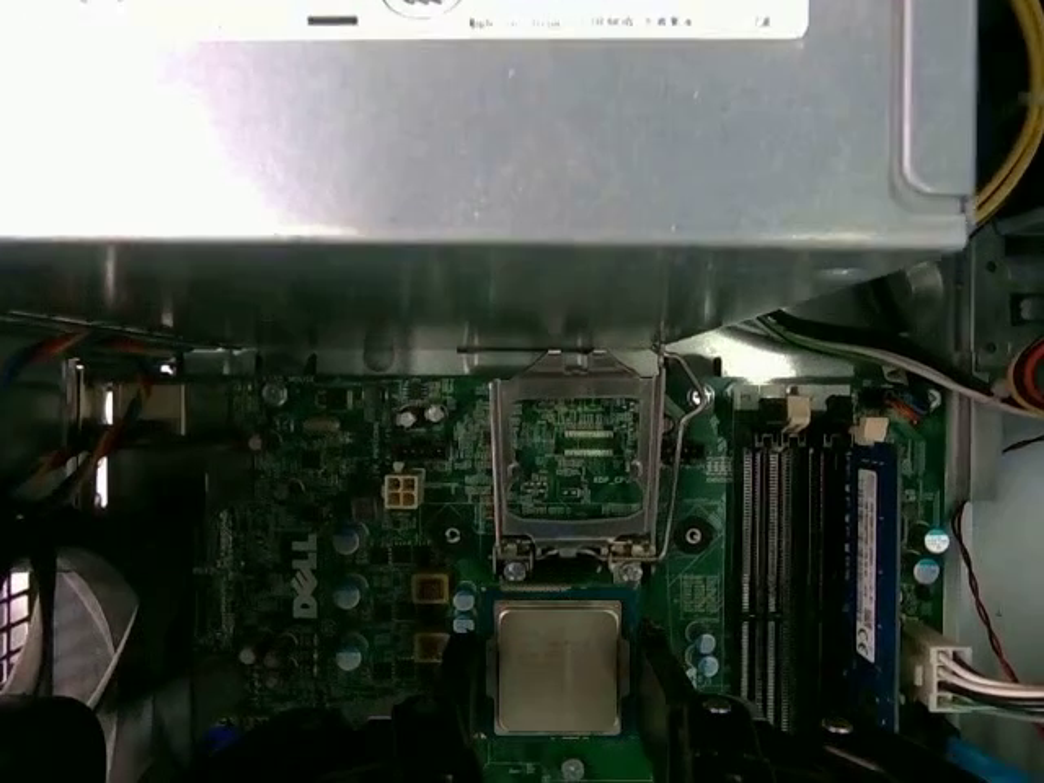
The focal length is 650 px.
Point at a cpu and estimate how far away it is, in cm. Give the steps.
Position in the image: (560, 666)
Opposite edges: (558, 601), (558, 734)
Size in the image = 734 − 601 = 133 px
True size ≈ 3.3 cm
Depth = focal length × true size ÷ size in the image = 650 × 3.3 ÷ 133 = 16.1 cm
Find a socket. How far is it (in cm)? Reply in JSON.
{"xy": [579, 465], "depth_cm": 20.3}
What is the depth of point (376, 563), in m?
0.20
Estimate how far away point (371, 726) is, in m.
0.10
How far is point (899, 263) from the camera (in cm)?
6.7
